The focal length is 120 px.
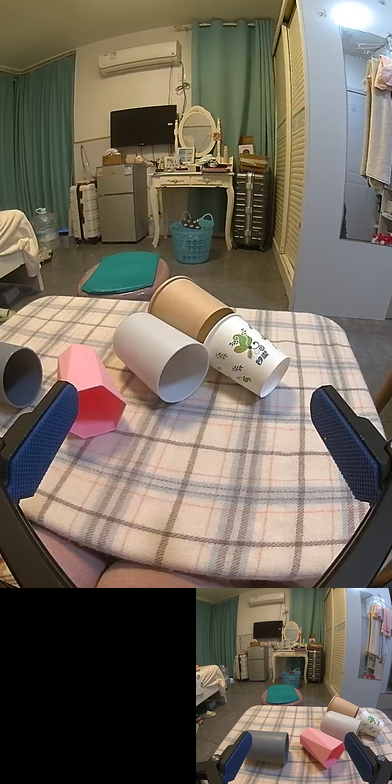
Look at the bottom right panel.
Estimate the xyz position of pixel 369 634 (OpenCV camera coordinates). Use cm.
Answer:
(90.1, -66.1, 115.7)

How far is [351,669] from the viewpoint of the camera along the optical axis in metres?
1.318

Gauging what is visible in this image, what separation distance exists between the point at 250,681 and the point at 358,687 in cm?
227.1

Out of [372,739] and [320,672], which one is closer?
[372,739]

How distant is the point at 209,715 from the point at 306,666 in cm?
196.0

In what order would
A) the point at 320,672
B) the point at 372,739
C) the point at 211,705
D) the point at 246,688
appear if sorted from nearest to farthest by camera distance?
the point at 372,739 < the point at 211,705 < the point at 246,688 < the point at 320,672

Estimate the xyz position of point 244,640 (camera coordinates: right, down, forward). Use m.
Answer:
(-1.304, -1.226, 2.830)

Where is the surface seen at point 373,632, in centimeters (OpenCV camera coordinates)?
(93.3, -67.0, 111.0)

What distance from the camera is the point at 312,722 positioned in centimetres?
38.6

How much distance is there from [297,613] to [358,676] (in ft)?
6.989

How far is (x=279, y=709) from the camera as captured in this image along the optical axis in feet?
1.521

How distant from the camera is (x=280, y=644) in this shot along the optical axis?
2639mm

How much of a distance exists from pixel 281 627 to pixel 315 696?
1854 millimetres

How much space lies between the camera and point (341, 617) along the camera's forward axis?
144.3 cm

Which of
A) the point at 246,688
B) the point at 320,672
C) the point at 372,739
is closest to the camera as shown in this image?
the point at 372,739

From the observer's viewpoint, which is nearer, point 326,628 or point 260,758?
point 260,758

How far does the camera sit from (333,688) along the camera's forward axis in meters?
1.893

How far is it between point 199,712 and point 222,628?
8.708ft

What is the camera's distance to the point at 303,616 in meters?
2.533

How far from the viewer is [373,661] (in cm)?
128.5

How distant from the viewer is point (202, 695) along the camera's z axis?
112.2 cm

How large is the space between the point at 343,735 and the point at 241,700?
1764 mm

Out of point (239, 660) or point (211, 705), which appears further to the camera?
point (239, 660)
